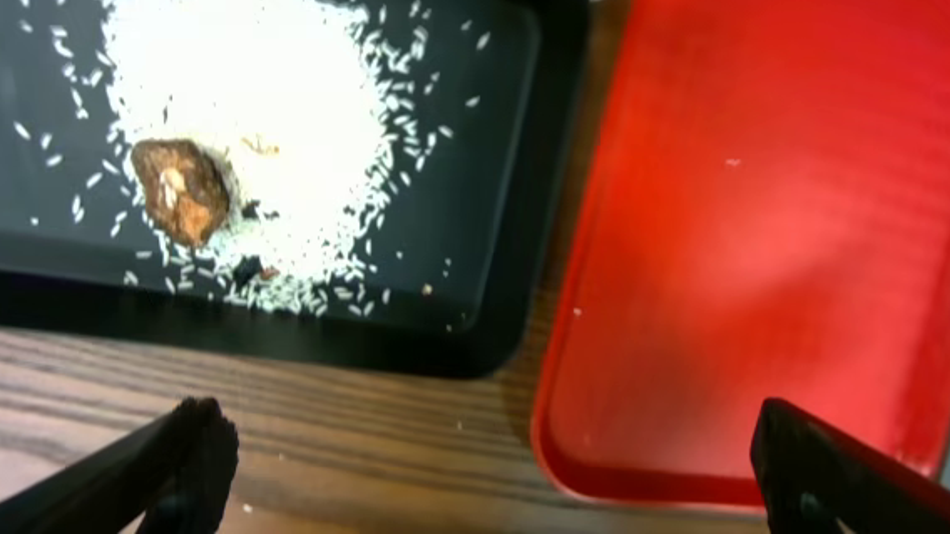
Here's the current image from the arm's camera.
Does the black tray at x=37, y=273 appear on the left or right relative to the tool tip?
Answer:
left
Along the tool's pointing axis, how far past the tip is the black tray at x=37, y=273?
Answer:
118 mm
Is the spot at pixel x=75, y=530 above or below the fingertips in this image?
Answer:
below
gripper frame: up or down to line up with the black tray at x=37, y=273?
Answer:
down
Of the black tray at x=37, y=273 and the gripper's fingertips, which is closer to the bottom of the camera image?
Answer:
the gripper's fingertips
